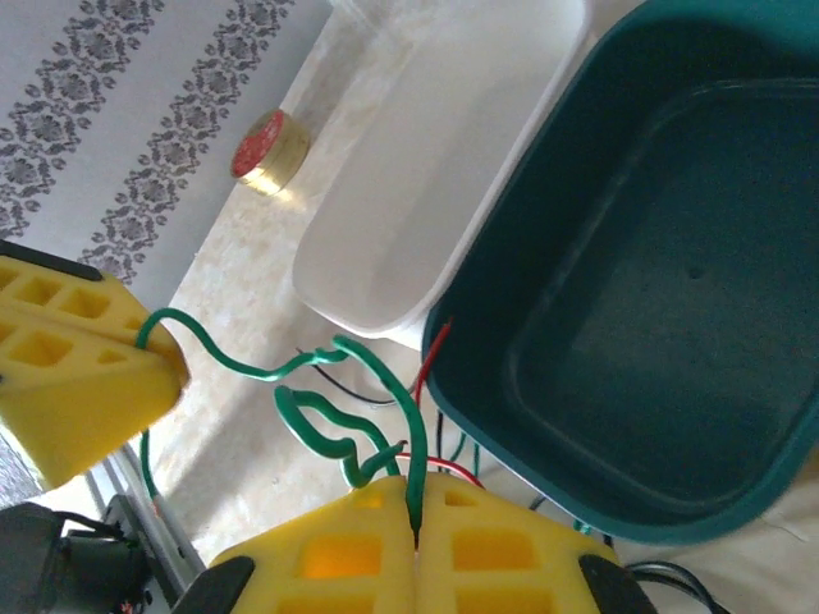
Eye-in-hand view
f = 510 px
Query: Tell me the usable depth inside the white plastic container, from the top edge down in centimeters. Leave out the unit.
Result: 7
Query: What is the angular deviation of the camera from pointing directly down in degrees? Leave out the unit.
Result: 48
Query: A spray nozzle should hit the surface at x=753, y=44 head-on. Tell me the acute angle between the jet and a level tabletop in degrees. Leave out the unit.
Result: 0
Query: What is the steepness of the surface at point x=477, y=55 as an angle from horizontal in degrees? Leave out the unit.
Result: 81
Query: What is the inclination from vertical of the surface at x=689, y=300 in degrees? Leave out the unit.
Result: 90
